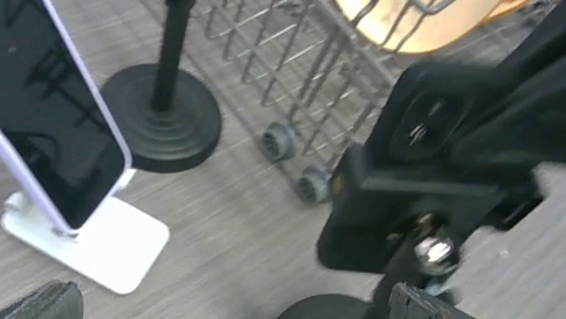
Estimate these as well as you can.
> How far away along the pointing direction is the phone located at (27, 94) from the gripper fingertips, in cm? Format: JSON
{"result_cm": 15.9}
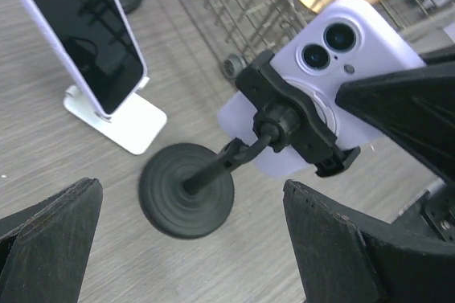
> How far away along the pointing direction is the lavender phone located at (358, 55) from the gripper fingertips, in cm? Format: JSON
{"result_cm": 5.1}
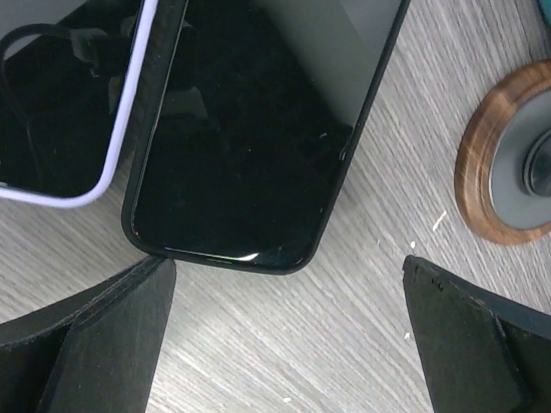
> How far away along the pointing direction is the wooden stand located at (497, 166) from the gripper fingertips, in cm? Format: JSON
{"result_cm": 5.2}
